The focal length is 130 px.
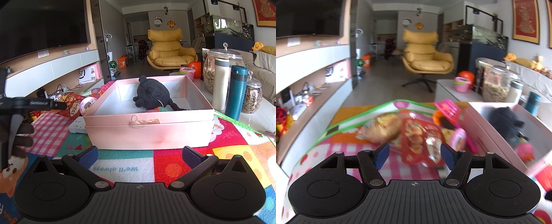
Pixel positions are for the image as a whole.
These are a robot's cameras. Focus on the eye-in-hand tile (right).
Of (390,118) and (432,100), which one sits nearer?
(390,118)

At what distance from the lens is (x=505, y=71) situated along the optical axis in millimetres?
607

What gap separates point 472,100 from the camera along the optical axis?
0.78m

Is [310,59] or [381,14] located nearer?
[310,59]

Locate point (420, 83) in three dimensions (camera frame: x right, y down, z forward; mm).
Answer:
(121, -559, 2323)

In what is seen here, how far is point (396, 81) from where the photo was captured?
7.836ft

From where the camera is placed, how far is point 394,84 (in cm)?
222.9

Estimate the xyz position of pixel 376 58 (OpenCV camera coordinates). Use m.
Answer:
(-1.443, -2.115, 4.452)

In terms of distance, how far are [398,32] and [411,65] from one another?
13.236 feet

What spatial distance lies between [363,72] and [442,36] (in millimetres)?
3364

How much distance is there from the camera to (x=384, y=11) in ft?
12.82

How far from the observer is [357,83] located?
2211 mm

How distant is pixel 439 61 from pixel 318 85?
67.37 inches

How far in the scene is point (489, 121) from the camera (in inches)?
10.85

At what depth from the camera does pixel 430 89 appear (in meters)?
1.98

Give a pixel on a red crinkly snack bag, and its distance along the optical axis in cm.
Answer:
(422,139), 19.0 cm

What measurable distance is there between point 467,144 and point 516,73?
68.3 centimetres

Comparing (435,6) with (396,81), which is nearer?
(396,81)
